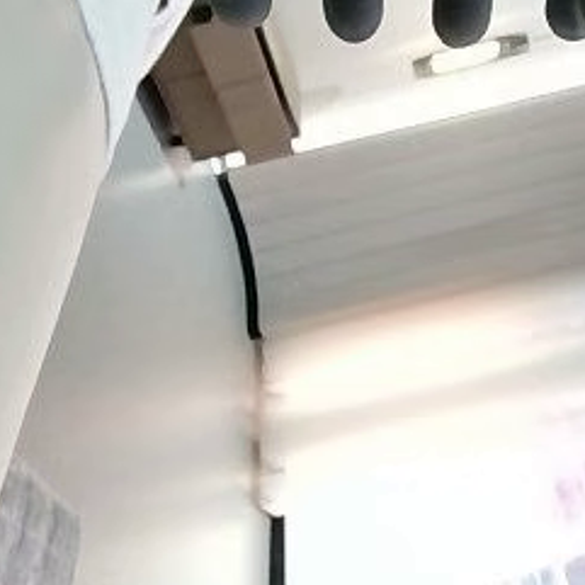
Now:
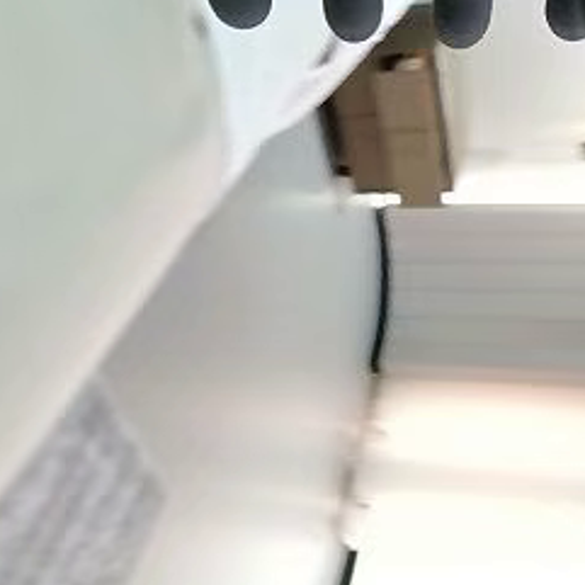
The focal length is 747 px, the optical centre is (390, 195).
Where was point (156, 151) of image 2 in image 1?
[44, 113]
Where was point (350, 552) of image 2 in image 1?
[275, 518]
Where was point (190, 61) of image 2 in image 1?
[56, 4]
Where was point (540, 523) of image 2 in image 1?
[450, 432]
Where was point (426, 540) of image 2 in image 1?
[347, 483]
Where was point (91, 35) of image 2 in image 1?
out of view
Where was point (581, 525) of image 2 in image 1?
[487, 422]
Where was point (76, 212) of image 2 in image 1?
out of view
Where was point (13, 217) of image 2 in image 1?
out of view
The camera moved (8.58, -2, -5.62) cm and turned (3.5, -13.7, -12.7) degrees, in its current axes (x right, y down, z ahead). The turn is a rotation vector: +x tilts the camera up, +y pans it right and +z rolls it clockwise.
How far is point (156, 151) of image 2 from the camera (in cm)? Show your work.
Match in image 1: (44, 113)
Lens distortion: small
Without the rotation = (44, 113) rotated by (-3.5, 13.7, 12.7) degrees = (262, 114)
Parallax in x = 262 - 156 = 106 px
Pixels from centre = 262 - 390 = -128 px
Depth = (focal length * move right - pixels from centre * move ahead) / parallax = (747 * 8.58 - (-128) * (-5.62)) / 106 = (6409.26 - 719.36) / 106 = 5689.9 / 106 = 53.7 cm
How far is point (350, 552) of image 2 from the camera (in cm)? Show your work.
Match in image 1: (275, 518)
Lens distortion: small
Without the rotation = (275, 518) rotated by (-3.5, 13.7, 12.7) degrees = (379, 552)
Parallax in x = 379 - 350 = 29 px
Pixels from centre = 379 - 390 = -11 px
Depth = (focal length * move right - pixels from centre * move ahead) / parallax = (747 * 8.58 - (-11) * (-5.62)) / 29 = (6409.26 - 61.82) / 29 = 6347.44 / 29 = 218.9 cm
